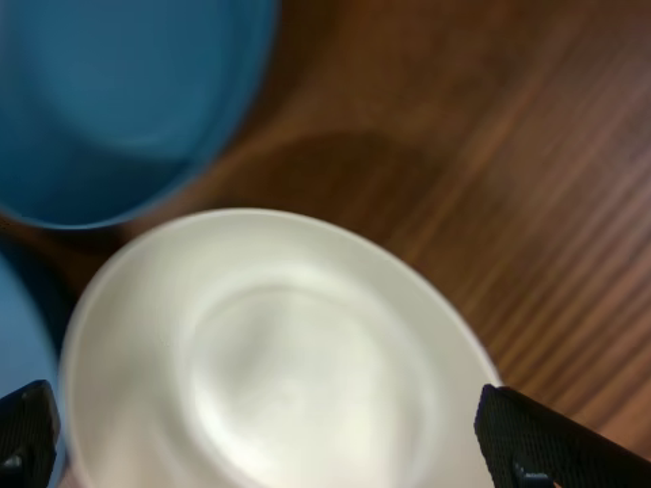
From this vantage point, how far off is pixel (528, 61)? A rough figure will do. Write numbers in words. Answer: nineteen centimetres
What distance separates pixel (396, 452) from pixel (120, 80)? A rough figure will do. Write numbers in words. Answer: twenty-five centimetres
Judging from the image, how far is pixel (516, 178) from pixel (286, 250)? A rough figure will do. Write numbers in words. Answer: ten centimetres
Camera-wise, pixel (516, 178) or pixel (120, 80), which is closer? Answer: pixel (516, 178)
Where along the depth axis is pixel (396, 452), counting from the camera? A rough figure will do. Write numbers in words. Answer: twenty-three centimetres
